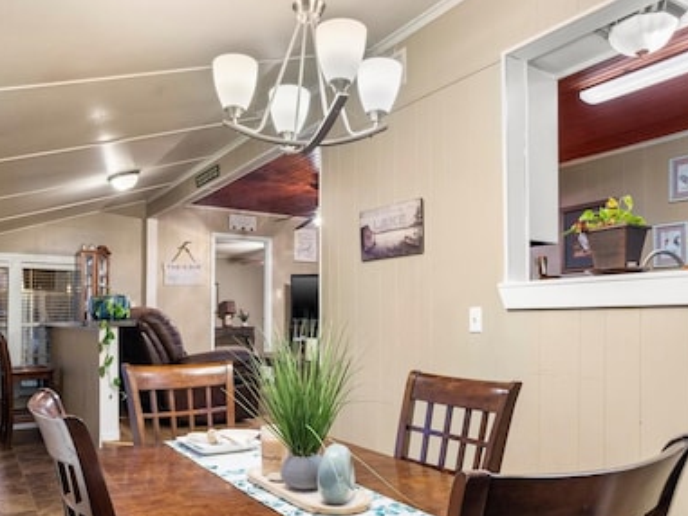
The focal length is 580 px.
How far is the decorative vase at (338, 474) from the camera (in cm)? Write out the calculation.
Endpoints: (334, 442), (337, 506)
Real span ≈ 15.0 cm
Span in pixels = sqrt((337 - 334)^2 + (506 - 442)^2) = 64 px
Distance from the camera = focal length * real span / span in pixels = 580 * 15.0 / 64 = 135.9 cm
